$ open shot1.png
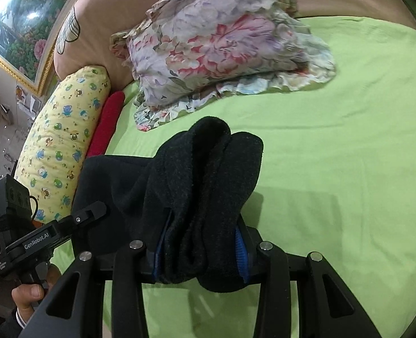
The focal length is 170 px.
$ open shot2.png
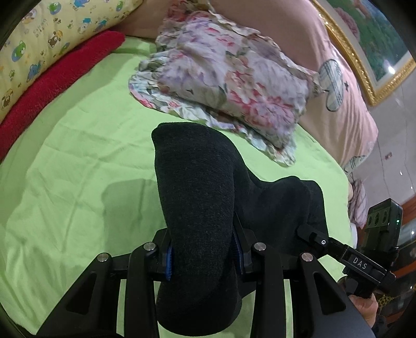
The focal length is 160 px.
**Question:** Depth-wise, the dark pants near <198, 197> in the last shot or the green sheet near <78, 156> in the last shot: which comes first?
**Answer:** dark pants

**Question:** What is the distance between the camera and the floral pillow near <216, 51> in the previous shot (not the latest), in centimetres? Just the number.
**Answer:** 25.0

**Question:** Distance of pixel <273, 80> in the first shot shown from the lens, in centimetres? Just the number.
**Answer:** 25.7

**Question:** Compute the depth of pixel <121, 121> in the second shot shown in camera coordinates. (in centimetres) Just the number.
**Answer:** 23.3

